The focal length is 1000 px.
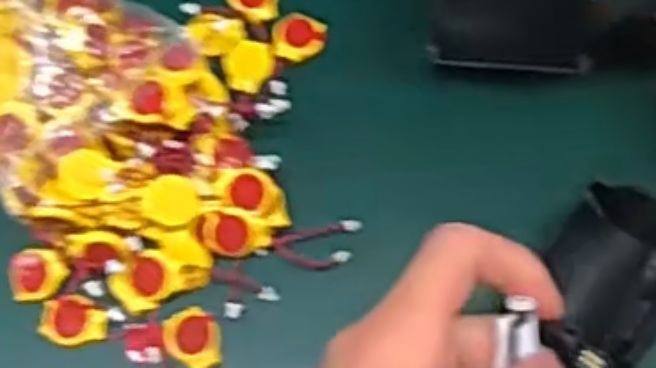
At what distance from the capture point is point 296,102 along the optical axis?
16.75 inches

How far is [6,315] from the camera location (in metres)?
0.393

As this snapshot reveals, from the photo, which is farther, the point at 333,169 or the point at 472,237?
the point at 333,169

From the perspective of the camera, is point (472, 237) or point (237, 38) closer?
point (472, 237)

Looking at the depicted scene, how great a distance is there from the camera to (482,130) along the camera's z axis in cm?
42.8

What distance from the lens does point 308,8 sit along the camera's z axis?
447 mm

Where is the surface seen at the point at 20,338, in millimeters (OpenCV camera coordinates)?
(-121, 61, 390)

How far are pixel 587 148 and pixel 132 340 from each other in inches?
7.98

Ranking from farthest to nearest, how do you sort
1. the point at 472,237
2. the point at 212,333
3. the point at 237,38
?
the point at 237,38 → the point at 212,333 → the point at 472,237

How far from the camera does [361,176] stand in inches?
16.47

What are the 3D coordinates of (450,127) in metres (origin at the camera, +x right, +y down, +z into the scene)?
(0.052, -0.024, 0.428)

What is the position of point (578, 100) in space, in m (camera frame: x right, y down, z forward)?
(0.105, -0.035, 0.426)

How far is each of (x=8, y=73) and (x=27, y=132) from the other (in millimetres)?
24

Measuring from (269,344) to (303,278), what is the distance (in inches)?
1.16

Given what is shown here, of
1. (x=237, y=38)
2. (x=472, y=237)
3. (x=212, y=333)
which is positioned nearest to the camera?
(x=472, y=237)

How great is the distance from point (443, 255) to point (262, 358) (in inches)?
4.50

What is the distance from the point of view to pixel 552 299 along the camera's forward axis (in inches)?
12.84

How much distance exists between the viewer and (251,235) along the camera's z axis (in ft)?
1.296

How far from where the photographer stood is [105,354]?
0.387 meters

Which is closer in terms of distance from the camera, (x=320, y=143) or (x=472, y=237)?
(x=472, y=237)

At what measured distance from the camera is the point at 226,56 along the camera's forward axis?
431mm

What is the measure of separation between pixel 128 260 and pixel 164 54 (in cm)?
8.7

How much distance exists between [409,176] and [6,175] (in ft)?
0.537
